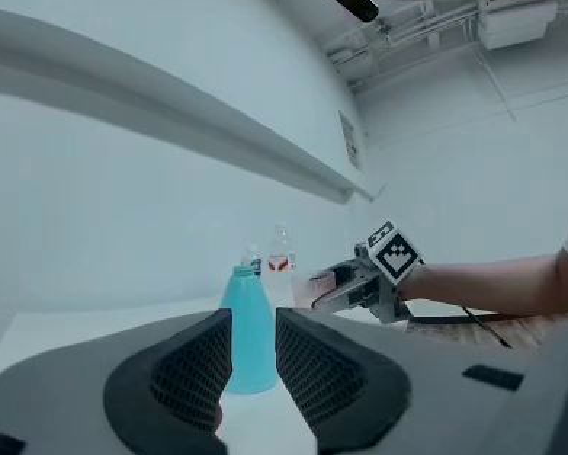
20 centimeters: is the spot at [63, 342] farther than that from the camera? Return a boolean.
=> true
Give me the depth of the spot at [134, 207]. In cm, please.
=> It's 59 centimeters away.
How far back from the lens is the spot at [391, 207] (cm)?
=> Its depth is about 247 centimeters.
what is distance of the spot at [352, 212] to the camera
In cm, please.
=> 208 centimeters from the camera.
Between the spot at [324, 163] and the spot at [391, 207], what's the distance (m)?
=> Approximately 1.43 meters.
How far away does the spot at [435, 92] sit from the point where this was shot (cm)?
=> The spot at [435, 92] sits about 220 centimeters away.
